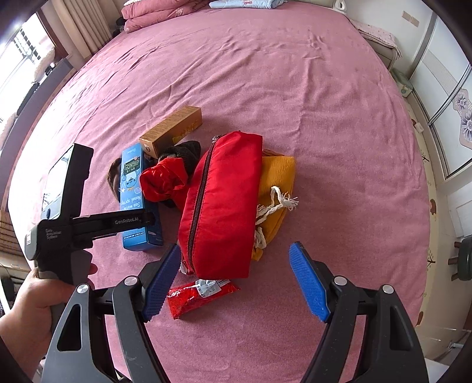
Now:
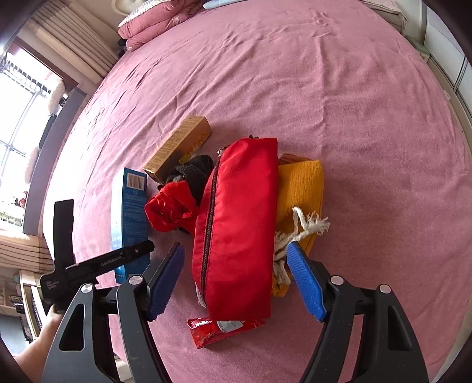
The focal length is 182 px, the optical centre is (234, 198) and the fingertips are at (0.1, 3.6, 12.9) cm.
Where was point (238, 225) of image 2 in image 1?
[228, 196]
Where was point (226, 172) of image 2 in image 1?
[220, 155]
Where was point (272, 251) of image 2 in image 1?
[254, 219]
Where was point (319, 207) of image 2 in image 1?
[290, 191]
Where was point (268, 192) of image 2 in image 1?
[253, 173]
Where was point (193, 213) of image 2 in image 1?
[185, 185]
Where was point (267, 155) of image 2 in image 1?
[255, 147]
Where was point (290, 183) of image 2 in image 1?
[270, 169]
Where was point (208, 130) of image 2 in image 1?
[200, 120]
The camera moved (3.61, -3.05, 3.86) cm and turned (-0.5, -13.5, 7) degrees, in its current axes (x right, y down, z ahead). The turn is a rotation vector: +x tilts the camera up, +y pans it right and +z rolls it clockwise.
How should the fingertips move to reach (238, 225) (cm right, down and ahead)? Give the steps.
Match in image 1: (228, 196)
Lens distortion: small
Corrected for the turn = (228, 196) rotated by (0.5, 13.5, -7) degrees = (271, 192)
Parallax in x = 271 − 238 = 33 px
Pixels from centre = 271 − 234 = 37 px
Depth = (focal length × move right − pixels from centre × move ahead) ÷ parallax = (182 × 3.61 − 37 × 3.86) ÷ 33 = (657.02 − 142.82) ÷ 33 = 514.2 ÷ 33 = 15.6 cm
Right of the camera = (x − centre x) × depth ÷ focal length = (238 − 234) × 15.6 ÷ 182 = 0.3 cm
Down from the camera = (y − centre y) × depth ÷ focal length = (225 − 198) × 15.6 ÷ 182 = 2.3 cm
Offset = (right, down, depth) − fingertips = (0.3, 2.3, 15.6) − (0.1, 3.6, 12.9) = (0.2, -1.3, 2.7) cm
Between the fingers? no
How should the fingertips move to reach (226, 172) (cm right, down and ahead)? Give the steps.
Match in image 1: (220, 155)
Lens distortion: small
Corrected for the turn = (220, 155) rotated by (0.5, 13.5, -7) degrees = (258, 152)
Parallax in x = 258 − 226 = 32 px
Pixels from centre = 258 − 234 = 24 px
Depth = (focal length × move right − pixels from centre × move ahead) ÷ parallax = (182 × 3.61 − 24 × 3.86) ÷ 32 = (657.02 − 92.64) ÷ 32 = 564.38 ÷ 32 = 17.6 cm
Right of the camera = (x − centre x) × depth ÷ focal length = (226 − 234) × 17.6 ÷ 182 = -0.8 cm
Down from the camera = (y − centre y) × depth ÷ focal length = (172 − 198) × 17.6 ÷ 182 = -2.5 cm
Offset = (right, down, depth) − fingertips = (-0.8, -2.5, 17.6) − (0.1, 3.6, 12.9) = (-0.9, -6.1, 4.7) cm
Between the fingers? no
